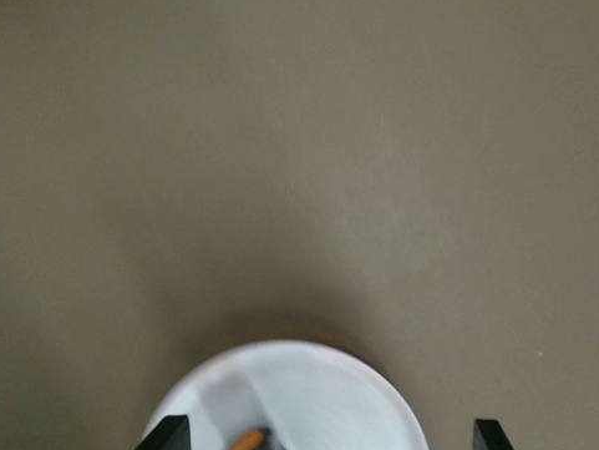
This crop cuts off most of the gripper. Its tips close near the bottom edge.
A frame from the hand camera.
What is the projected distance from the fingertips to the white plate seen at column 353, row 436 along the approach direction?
around 14.6 cm
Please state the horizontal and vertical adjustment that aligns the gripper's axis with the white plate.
right 0.2 cm; down 7.8 cm
